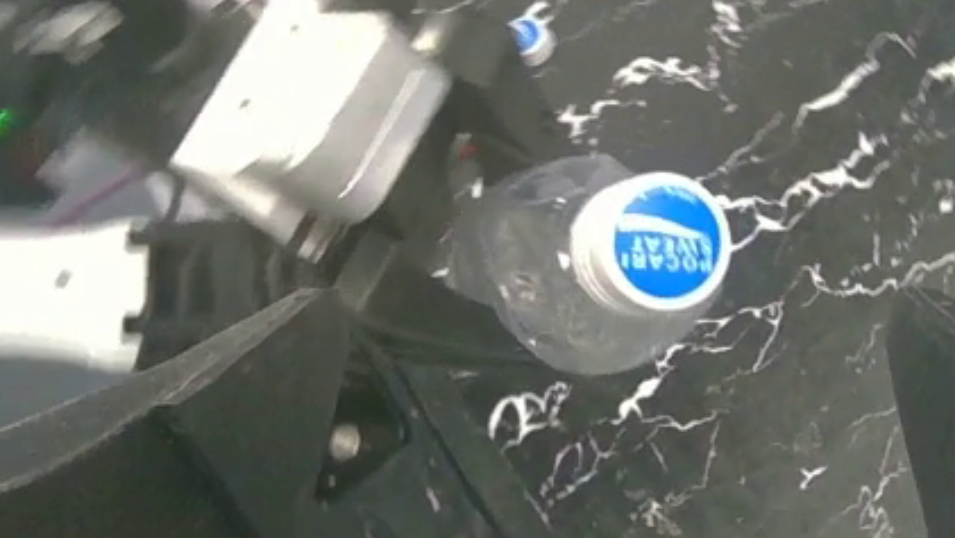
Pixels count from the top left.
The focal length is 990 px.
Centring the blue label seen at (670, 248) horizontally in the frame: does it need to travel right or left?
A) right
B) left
B
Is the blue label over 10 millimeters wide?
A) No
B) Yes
B
